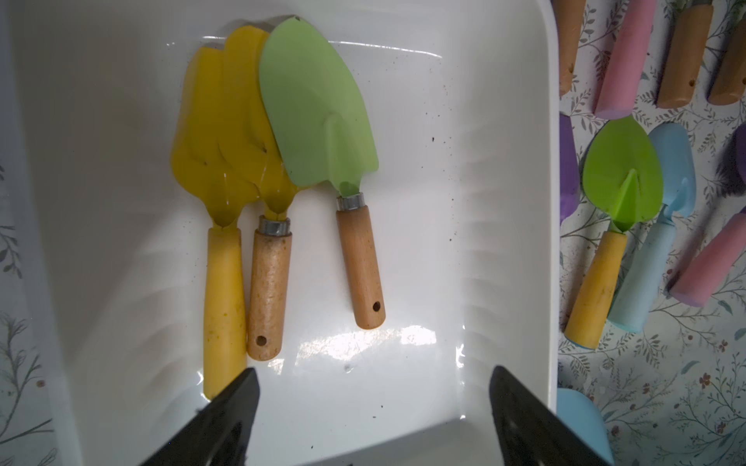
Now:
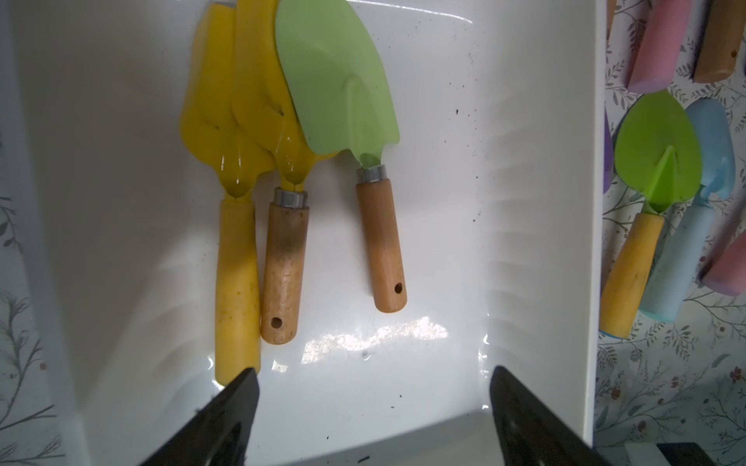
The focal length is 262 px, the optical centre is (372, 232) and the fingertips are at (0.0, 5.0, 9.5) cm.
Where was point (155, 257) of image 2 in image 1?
[147, 280]
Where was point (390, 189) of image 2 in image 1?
[368, 215]
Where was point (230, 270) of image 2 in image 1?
[217, 294]
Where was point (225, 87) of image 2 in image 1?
[213, 126]
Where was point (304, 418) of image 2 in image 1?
[289, 428]
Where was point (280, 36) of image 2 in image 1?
[263, 79]
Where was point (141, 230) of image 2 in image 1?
[133, 257]
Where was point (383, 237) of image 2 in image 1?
[361, 260]
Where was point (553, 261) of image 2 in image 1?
[518, 280]
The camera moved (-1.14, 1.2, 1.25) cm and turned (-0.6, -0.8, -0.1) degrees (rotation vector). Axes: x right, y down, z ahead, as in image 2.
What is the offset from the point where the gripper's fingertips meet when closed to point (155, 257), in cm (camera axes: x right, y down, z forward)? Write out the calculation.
In image 1: (147, 280)
Lens distortion: small
Corrected for the turn = (147, 280) rotated by (0.6, 0.8, 0.1) degrees = (154, 276)
Disparity in y = 276 - 257 = 19 px
Pixels from centre = 276 - 232 = 44 px
Depth = (focal length * move down - pixels from centre * move ahead) / disparity = (262 * 1.2 - 44 * 1.25) / 19 = (314.4 - 55) / 19 = 259.4 / 19 = 13.7 cm
Right of the camera = (x - centre x) * depth / focal length = (155 - 372) * 13.7 / 262 = -11.3 cm
Down from the camera = (y - centre y) * depth / focal length = (257 - 232) * 13.7 / 262 = 1.3 cm
Offset = (right, down, depth) - fingertips = (-11.3, 1.3, 13.7) - (0.0, 5.0, 9.5) = (-11.3, -3.7, 4.2) cm
Between the fingers? no
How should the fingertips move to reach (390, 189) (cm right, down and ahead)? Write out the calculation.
In image 1: (368, 215)
Lens distortion: small
Corrected for the turn = (368, 215) rotated by (0.6, 0.8, 0.1) degrees = (372, 212)
Disparity in y = 212 - 189 = 23 px
Pixels from centre = 212 - 232 = -20 px
Depth = (focal length * move down - pixels from centre * move ahead) / disparity = (262 * 1.2 - (-20) * 1.25) / 23 = (314.4 - (-25)) / 23 = 339.4 / 23 = 14.8 cm
Right of the camera = (x - centre x) * depth / focal length = (390 - 372) * 14.8 / 262 = 1.0 cm
Down from the camera = (y - centre y) * depth / focal length = (189 - 232) * 14.8 / 262 = -2.4 cm
Offset = (right, down, depth) - fingertips = (1.0, -2.4, 14.8) - (0.0, 5.0, 9.5) = (1.0, -7.4, 5.3) cm
Between the fingers? no
